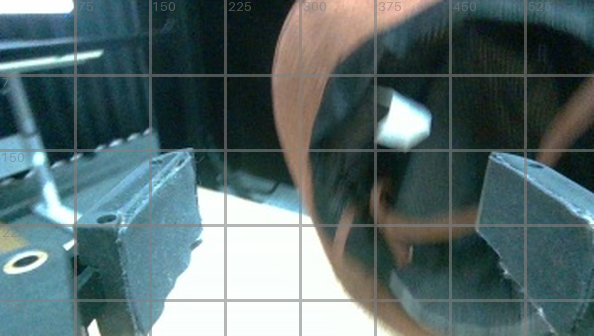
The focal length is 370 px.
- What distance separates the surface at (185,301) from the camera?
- 16.3 inches
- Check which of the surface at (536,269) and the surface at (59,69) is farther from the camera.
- The surface at (59,69)
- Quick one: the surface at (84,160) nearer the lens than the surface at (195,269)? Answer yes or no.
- No
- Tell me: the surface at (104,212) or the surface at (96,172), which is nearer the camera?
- The surface at (104,212)
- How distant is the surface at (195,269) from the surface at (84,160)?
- 82.4 inches
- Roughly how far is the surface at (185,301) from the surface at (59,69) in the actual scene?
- 82.9 inches
